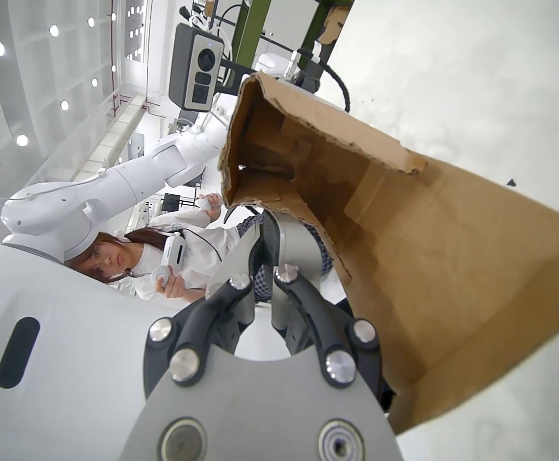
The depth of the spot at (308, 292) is 7.7 cm.
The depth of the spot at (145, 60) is 519.7 cm.
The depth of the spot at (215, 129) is 36.6 cm.
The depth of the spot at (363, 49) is 38.1 cm.
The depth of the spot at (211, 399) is 5.2 cm.
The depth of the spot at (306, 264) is 9.4 cm.
